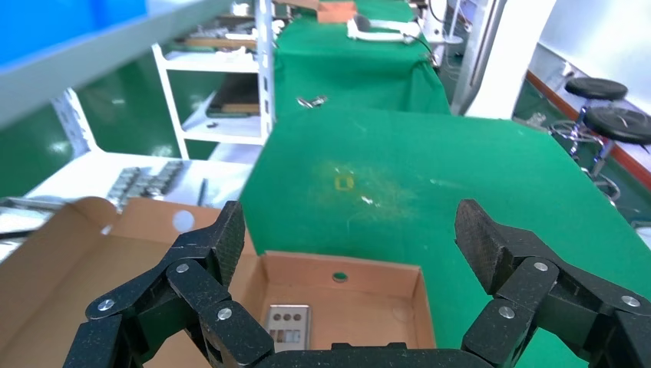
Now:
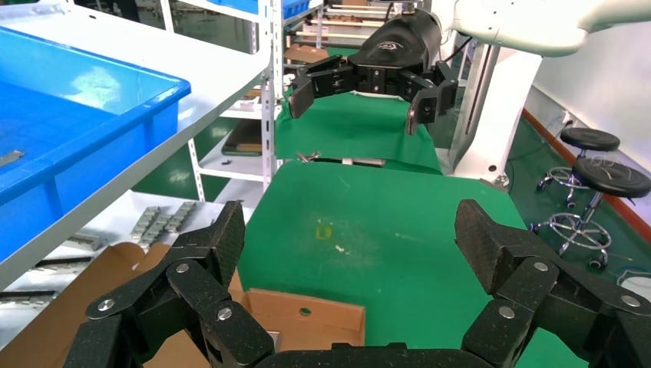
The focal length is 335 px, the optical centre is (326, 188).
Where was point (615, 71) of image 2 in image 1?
[622, 15]
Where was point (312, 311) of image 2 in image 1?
[348, 276]
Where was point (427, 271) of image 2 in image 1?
hidden
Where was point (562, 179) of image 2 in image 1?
[564, 132]
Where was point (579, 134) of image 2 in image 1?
[585, 84]
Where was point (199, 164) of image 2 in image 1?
[182, 128]
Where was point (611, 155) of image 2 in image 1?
[619, 103]
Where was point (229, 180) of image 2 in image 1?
[217, 144]
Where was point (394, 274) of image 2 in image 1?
[439, 227]
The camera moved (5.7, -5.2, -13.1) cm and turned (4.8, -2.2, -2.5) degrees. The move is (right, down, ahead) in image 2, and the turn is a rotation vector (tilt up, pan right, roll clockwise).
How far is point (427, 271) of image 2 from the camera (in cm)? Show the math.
Same point in image 1: hidden, so can't triangulate
Estimated depth ~ 61.9 cm
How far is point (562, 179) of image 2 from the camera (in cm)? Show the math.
Same point in image 1: (564, 132)
Lens distortion: small
Corrected for the turn = (564, 132) rotated by (-4.8, 2.2, 2.5) degrees = (583, 170)
Shift in x = 583 - 562 = 21 px
Pixels from centre = 583 - 326 = 257 px
Depth = (focal length * move right - pixels from centre * move ahead) / shift = (335 * 5.7 - 257 * (-13.1)) / 21 = (1909.5 - (-3366.7)) / 21 = 5276.2 / 21 = 251.2 cm
